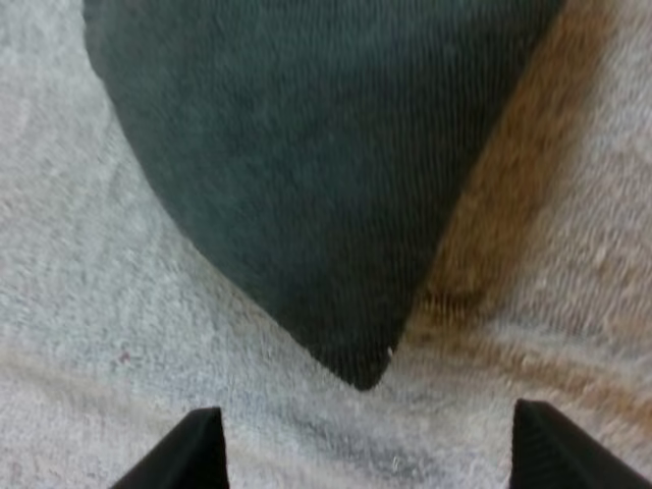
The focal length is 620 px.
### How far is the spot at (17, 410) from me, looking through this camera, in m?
0.281 meters

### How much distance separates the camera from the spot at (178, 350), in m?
0.271 meters

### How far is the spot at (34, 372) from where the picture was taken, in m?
0.279 meters

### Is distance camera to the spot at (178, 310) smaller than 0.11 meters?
no

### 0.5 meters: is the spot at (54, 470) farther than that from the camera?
no

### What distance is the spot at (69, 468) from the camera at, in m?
0.280 meters

